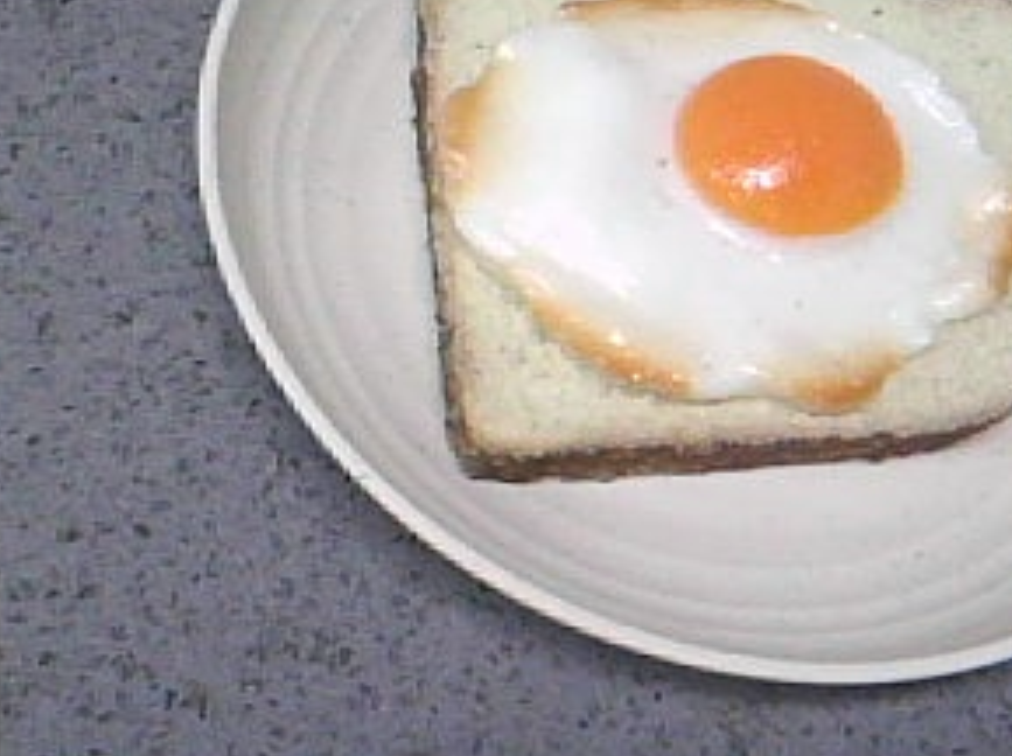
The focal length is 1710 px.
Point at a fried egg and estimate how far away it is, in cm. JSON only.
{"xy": [733, 194], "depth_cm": 30.4}
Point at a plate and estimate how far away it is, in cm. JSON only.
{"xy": [898, 568], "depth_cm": 29.3}
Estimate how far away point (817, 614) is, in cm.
28.3
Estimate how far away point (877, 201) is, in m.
0.309
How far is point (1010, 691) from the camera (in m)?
0.290
